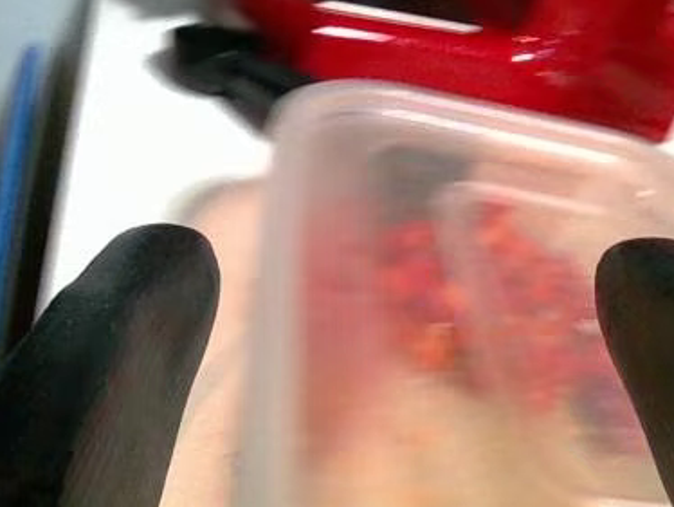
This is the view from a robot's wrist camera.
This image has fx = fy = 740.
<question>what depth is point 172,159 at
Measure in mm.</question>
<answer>283 mm or so.</answer>
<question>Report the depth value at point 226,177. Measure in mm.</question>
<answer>Estimated at 277 mm.</answer>
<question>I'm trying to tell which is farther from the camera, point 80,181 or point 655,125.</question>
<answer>I think point 655,125.</answer>
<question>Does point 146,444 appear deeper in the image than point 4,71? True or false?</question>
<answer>False</answer>
